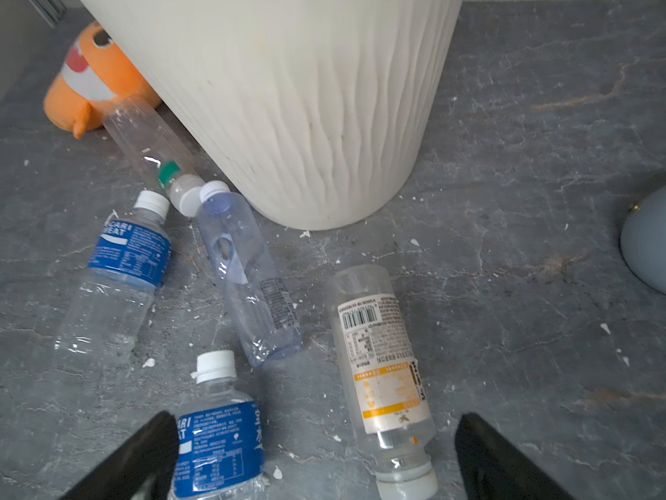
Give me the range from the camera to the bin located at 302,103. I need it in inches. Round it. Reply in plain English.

The bin located at 302,103 has a depth from the camera of 6 inches.

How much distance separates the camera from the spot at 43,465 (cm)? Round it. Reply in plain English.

The spot at 43,465 lies at roughly 27 centimeters from the camera.

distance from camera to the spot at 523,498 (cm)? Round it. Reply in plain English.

The camera is separated from the spot at 523,498 by 6 centimeters.

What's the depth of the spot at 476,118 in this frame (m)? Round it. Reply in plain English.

The spot at 476,118 sits 0.34 meters from the camera.

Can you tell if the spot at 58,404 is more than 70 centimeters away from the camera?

no

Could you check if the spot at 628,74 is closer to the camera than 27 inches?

yes

